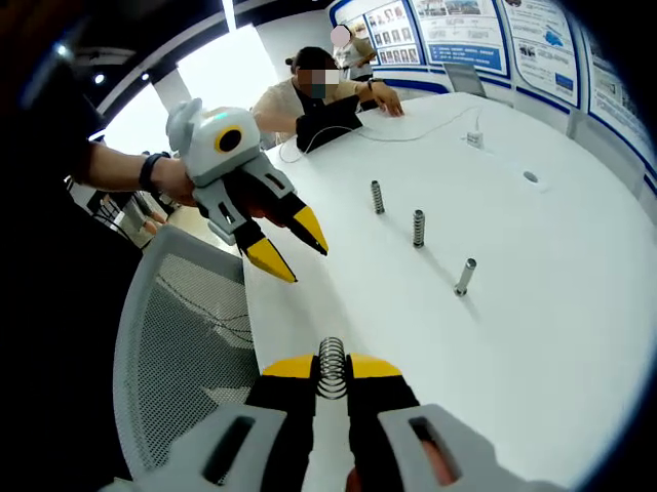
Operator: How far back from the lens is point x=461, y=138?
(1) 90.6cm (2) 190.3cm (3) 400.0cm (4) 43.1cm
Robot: (4)
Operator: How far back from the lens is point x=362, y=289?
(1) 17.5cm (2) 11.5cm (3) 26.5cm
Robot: (3)
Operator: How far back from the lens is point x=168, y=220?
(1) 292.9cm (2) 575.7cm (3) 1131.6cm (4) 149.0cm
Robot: (1)
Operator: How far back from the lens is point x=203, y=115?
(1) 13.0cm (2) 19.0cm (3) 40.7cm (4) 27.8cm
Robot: (1)
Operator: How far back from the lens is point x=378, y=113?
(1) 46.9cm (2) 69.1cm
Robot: (2)
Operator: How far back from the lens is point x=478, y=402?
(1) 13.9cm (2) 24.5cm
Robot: (1)
